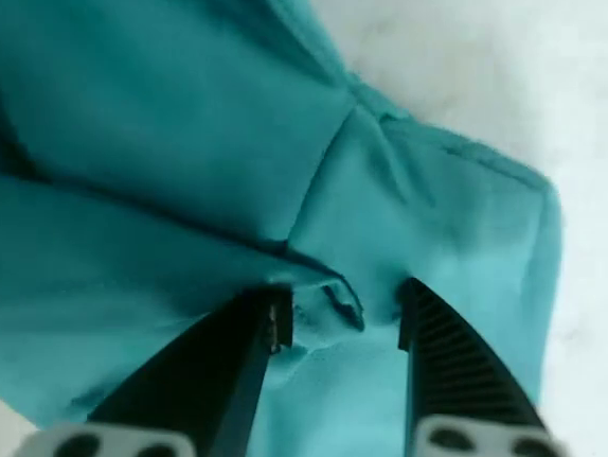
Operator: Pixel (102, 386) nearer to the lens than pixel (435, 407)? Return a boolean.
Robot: false
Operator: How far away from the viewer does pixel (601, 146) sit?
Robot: The camera sees pixel (601, 146) at a depth of 125 mm.
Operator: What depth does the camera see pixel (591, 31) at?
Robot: The distance between the lens and pixel (591, 31) is 115 mm.
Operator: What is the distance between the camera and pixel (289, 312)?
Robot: Measured from the camera, pixel (289, 312) is 130 mm away.
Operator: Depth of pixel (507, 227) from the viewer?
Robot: In this image, the depth of pixel (507, 227) is roughly 131 mm.
